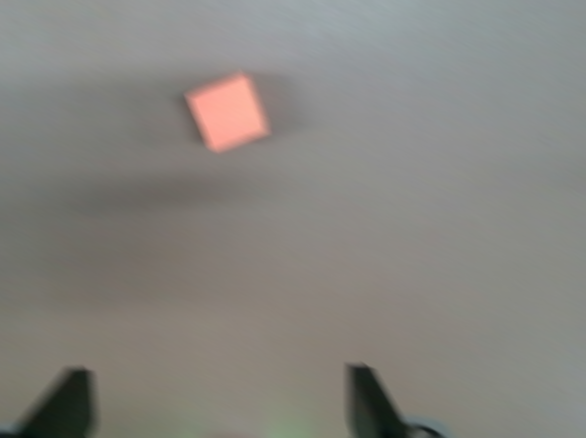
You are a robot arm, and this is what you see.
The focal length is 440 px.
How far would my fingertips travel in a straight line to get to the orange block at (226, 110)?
About 32.7 cm straight-line.

